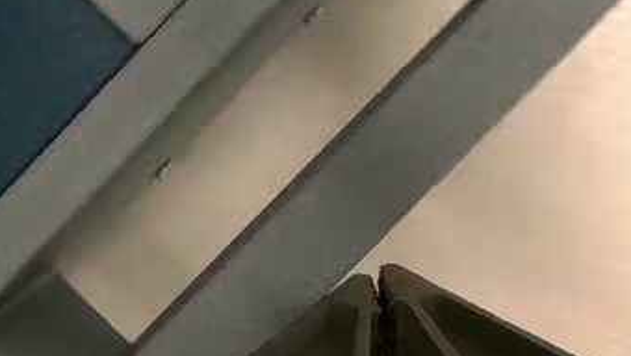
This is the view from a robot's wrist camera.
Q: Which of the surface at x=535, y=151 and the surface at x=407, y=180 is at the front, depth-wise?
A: surface at x=407, y=180
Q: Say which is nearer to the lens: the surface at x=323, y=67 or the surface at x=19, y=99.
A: surface at x=19, y=99
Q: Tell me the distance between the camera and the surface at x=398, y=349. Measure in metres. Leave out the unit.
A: 0.123
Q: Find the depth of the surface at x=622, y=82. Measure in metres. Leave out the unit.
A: 0.210
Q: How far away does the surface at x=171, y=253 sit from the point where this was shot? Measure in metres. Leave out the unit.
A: 0.217
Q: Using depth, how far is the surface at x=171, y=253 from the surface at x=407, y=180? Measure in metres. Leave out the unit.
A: 0.102
